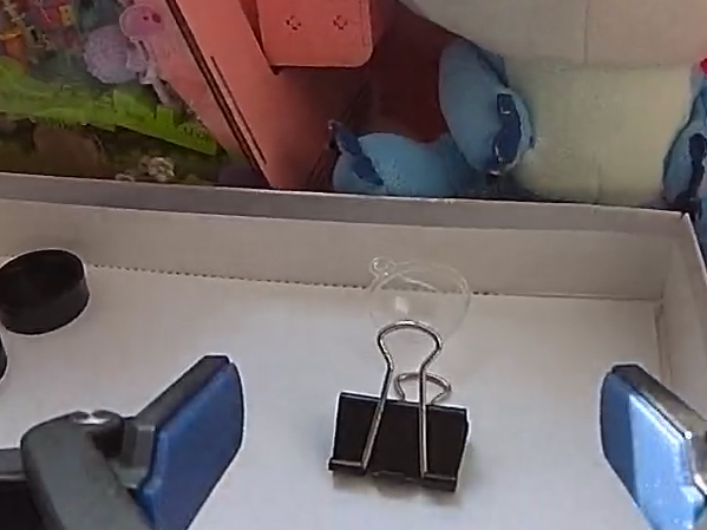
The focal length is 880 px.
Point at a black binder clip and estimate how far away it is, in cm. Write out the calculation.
Location: (391, 436)
Edges: (349, 393), (465, 412)
Size in pixels = √((465 - 349)² + (412 - 393)²) = 118 px
Real size ≈ 3.0 cm
Distance = focal length × real size / size in pixels = 880 × 3.0 / 118 = 22.4 cm
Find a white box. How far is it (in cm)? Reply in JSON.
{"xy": [260, 276], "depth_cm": 28.0}
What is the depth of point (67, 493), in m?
0.073
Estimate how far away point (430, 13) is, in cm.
26.5
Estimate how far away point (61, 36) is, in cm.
29.1
